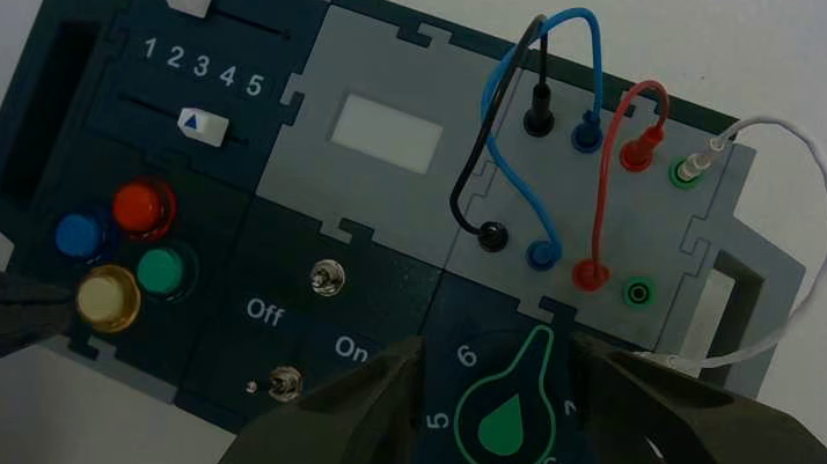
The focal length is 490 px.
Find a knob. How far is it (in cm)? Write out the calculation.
Location: (509, 418)
Edges: (457, 403), (549, 401)
Apparent span = √((549 − 457)² + (403 − 401)²) = 92 px
True span ≈ 3.7 cm
Depth = focal length × true span ÷ apparent span = 490 × 3.7 ÷ 92 = 19.7 cm
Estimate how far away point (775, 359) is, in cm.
28.8
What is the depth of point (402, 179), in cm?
22.9
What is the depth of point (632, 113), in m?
0.219
